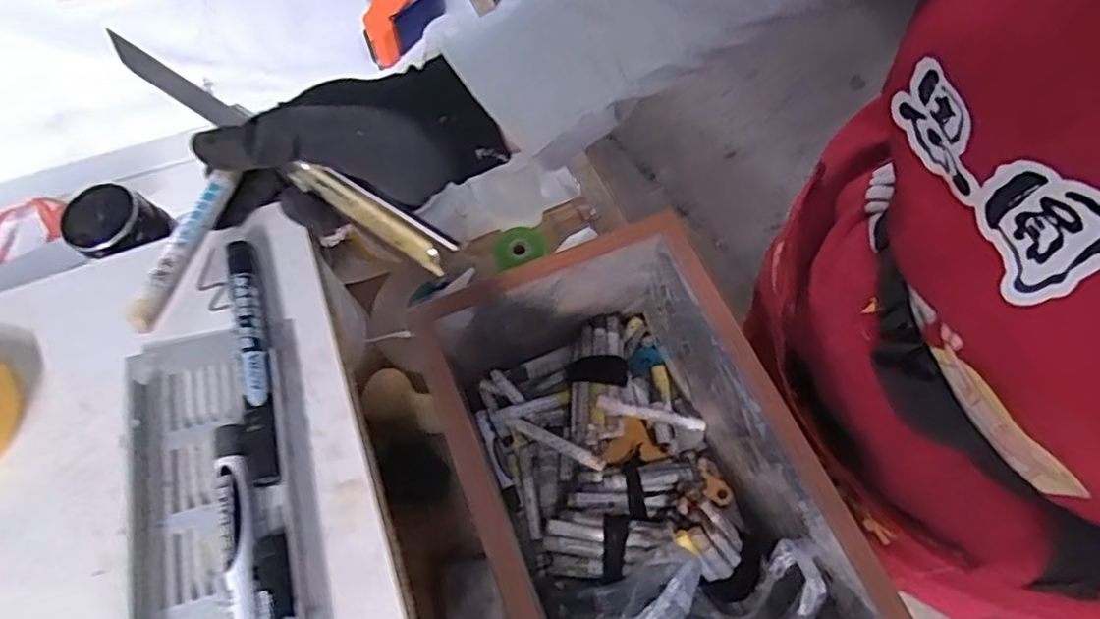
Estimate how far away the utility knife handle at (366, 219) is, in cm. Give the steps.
Opposite edges: (290, 164), (442, 258)
Real span parallel to the image plane: about 9.7 cm
Span in pixels = sqrt((442 - 290)^2 + (258 - 164)^2) = 179 px
Focal length: about 650 px
Depth = focal length * real span / span in pixels = 650 * 9.7 / 179 = 35.2 cm
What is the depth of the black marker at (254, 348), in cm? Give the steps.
Opposite edges: (242, 240), (264, 487)
Real span parallel to the image plane: about 11.9 cm
Span in pixels = sqrt((264 - 242)^2 + (487 - 240)^2) = 248 px
Depth = focal length * real span / span in pixels = 650 * 11.9 / 248 = 31.2 cm
